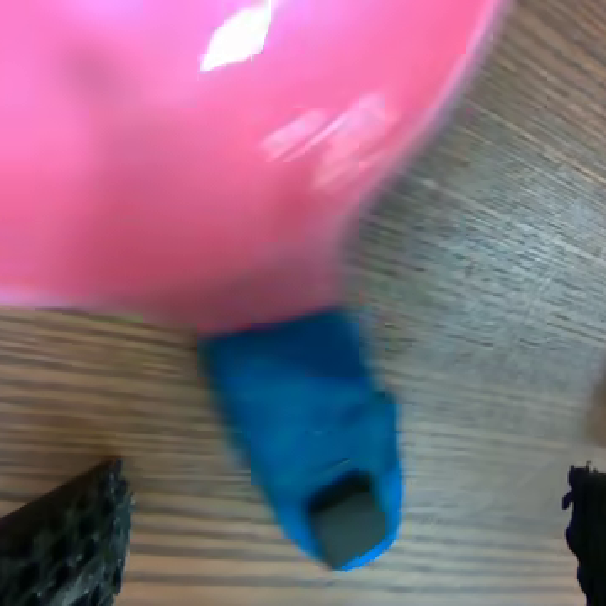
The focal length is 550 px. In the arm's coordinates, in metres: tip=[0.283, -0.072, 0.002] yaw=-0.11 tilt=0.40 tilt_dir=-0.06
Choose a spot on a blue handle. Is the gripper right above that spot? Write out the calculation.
Blue handle: pixel (310, 445)
Going straight down, the gripper lands at: (347, 484)
Offset right in the picture ≈ -0.006 m
Offset up in the picture ≈ 0.008 m
Picture right, in the arm's axes = (cos(yaw), sin(yaw)) = (cos(-0.11), sin(-0.11)) = (0.994, -0.110)
Picture up, in the arm's axes = (-sin(yaw), cos(yaw)) = (0.110, 0.994)
Move = offset right × picture right + offset up × picture up = -0.006 × (0.994, -0.110) + 0.008 × (0.110, 0.994) = (-0.005, 0.009) m
Target = tip + move = (0.283, -0.072) + (-0.005, 0.009) = (0.278, -0.063) m
Length of the move = √((-0.005)² + 0.009²) = 0.010 m
Lined up (within 0.02 m)? 0.010 < 0.02, so yes
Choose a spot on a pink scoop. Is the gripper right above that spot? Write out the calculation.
Pink scoop: pixel (125, 135)
Going straight down, the gripper lands at: (347, 484)
Offset right in the picture ≈ -0.028 m
Offset up in the picture ≈ 0.060 m
Picture right, in the arm's axes = (cos(yaw), sin(yaw)) = (cos(-0.11), sin(-0.11)) = (0.994, -0.110)
Picture up, in the arm's axes = (-sin(yaw), cos(yaw)) = (0.110, 0.994)
Move = offset right × picture right + offset up × picture up = -0.028 × (0.994, -0.110) + 0.060 × (0.110, 0.994) = (-0.021, 0.063) m
Target = tip + move = (0.283, -0.072) + (-0.021, 0.063) = (0.262, -0.009) m
Length of the move = √((-0.021)² + 0.063²) = 0.066 m
Lined up (within 0.02 m)? 0.066 ≥ 0.02, so no
